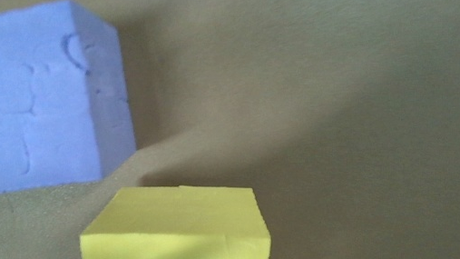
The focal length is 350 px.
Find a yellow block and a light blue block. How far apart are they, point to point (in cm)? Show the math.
Yellow block: pixel (176, 256), depth ≈ 11.6 cm
Light blue block: pixel (23, 93), depth ≈ 12.2 cm
Offset across the image ≈ 7.7 cm
Depth offset = 12.2 - 11.6 = 0.6 cm
Distance = sqrt(offset across the image^2 + depth offset^2) = sqrt(7.7^2 + 0.6^2) = 7.7 cm
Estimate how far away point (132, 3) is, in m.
0.17
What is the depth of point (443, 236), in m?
0.19
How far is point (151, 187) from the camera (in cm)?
17.1
